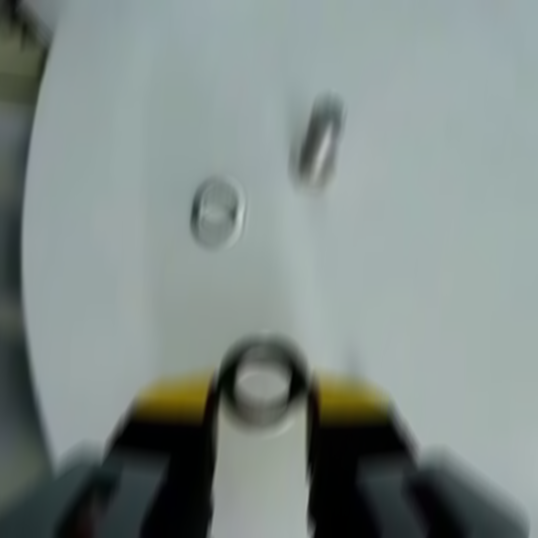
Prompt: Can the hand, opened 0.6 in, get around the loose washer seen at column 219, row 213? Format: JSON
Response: {"result": false}

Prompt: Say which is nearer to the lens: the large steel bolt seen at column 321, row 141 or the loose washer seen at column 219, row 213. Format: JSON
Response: {"result": "large steel bolt"}

